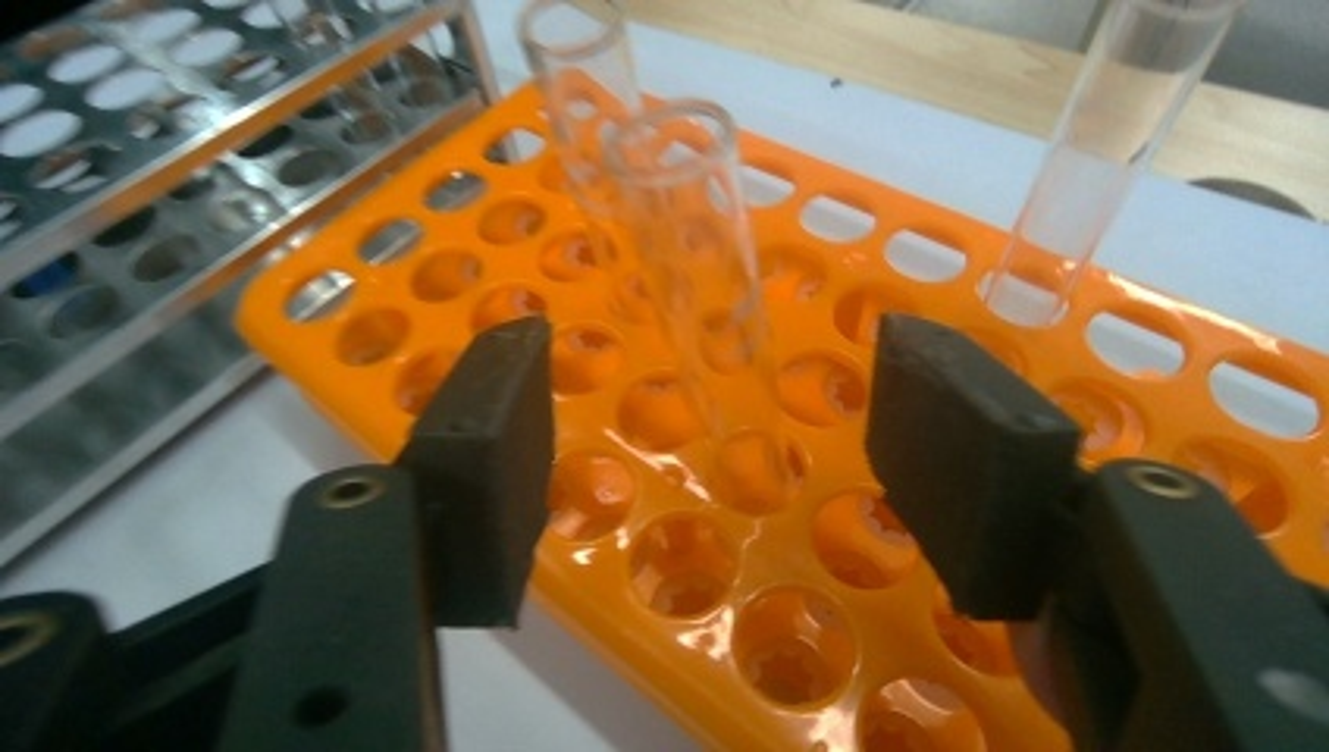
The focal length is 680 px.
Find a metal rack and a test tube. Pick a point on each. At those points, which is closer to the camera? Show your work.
Metal rack: pixel (205, 117), depth ≈ 16.8 cm
Test tube: pixel (1161, 36), depth ≈ 8.9 cm
Comparison: 8.9 < 16.8
Closer to the camera: test tube
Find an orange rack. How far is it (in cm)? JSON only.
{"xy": [769, 612], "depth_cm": 11.2}
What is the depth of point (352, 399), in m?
0.146
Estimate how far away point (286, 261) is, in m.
0.170
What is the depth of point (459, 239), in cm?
17.0
